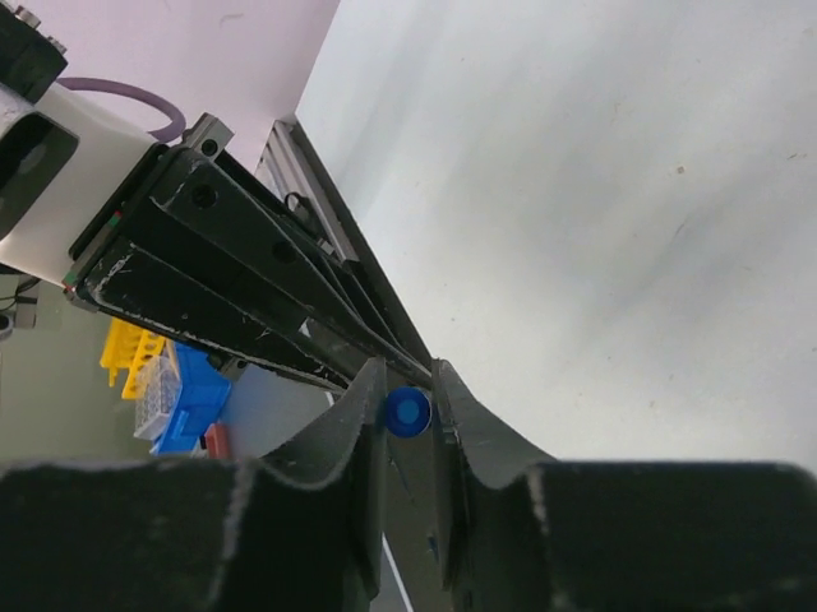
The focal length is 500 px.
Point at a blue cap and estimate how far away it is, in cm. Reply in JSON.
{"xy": [409, 412], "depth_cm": 12.2}
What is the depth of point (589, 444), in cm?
33.3
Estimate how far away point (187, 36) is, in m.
0.689
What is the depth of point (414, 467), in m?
0.468
